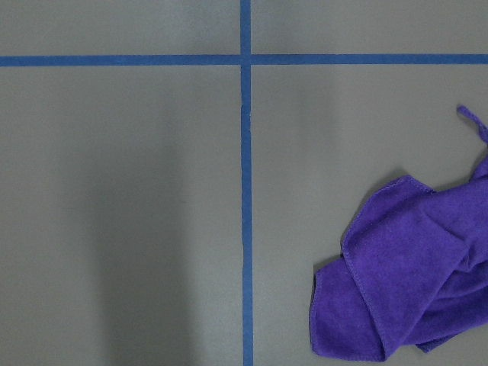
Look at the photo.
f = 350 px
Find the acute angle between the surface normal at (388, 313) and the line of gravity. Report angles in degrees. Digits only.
12
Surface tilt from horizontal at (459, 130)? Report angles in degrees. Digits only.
0
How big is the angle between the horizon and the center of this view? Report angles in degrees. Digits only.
87
